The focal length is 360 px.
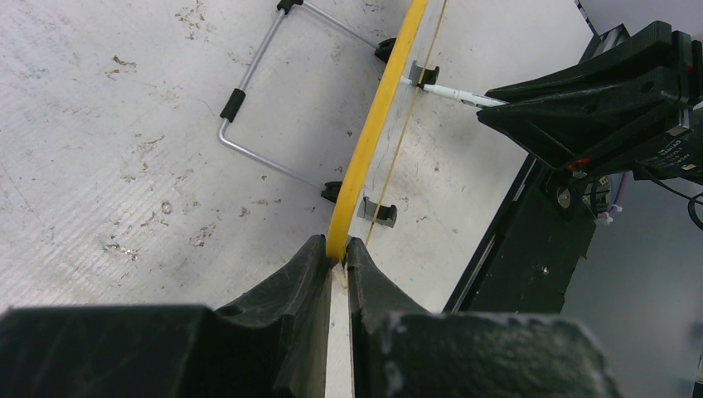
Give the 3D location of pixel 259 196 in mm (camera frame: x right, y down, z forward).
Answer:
(-73, -6, 290)

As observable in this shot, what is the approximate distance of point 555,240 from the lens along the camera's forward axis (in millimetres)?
466

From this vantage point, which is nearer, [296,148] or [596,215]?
[296,148]

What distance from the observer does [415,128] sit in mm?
378

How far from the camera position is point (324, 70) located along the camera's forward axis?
33.0 centimetres

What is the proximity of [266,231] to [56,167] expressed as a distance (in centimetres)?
14.4

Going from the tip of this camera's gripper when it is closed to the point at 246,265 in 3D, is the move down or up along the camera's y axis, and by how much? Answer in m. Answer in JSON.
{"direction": "down", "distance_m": 0.031}

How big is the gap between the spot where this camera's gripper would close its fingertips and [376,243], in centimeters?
19.2

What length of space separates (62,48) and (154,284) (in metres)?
0.17

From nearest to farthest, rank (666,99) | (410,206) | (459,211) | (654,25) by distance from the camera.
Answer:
(666,99)
(654,25)
(410,206)
(459,211)

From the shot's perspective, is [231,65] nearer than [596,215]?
Yes

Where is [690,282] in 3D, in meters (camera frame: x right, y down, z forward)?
(0.626, 0.144, 0.650)

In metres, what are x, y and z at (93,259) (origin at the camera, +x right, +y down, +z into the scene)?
(-0.168, 0.036, 0.233)

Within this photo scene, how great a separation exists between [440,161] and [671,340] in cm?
55.1

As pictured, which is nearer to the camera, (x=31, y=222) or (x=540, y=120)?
(x=31, y=222)

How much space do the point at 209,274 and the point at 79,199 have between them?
97 millimetres

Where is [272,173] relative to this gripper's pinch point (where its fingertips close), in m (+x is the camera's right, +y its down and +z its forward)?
(-0.059, -0.042, 0.148)

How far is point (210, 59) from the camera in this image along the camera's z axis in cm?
28.3

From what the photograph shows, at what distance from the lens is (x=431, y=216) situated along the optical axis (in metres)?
0.38

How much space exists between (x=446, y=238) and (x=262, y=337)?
356 mm

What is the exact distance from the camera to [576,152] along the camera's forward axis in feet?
0.92

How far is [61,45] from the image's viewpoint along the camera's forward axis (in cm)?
23.7

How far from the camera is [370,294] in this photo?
85 mm

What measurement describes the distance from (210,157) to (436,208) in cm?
22.8

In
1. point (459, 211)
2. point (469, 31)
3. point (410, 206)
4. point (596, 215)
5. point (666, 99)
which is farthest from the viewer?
point (596, 215)

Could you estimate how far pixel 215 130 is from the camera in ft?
0.92

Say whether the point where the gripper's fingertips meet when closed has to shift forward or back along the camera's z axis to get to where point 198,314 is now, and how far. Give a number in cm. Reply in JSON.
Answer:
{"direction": "back", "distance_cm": 11.5}
